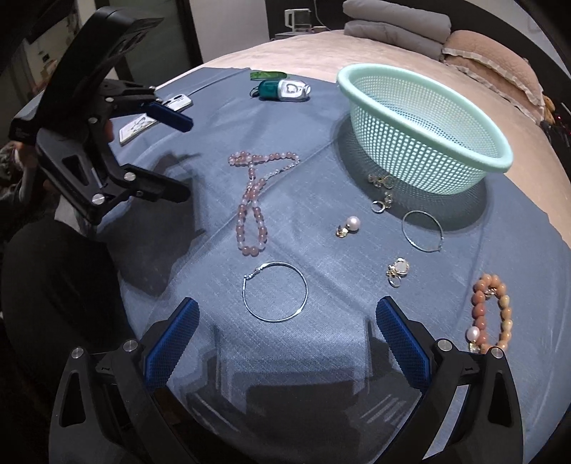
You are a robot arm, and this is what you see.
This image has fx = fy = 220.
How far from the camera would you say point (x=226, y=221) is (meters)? around 0.179m
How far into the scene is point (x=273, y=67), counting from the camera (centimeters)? around 40.1cm
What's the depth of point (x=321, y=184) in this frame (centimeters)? around 19.4cm
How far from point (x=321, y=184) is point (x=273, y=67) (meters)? around 0.412m
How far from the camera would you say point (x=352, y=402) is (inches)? around 4.1in
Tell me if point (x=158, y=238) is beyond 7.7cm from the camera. yep
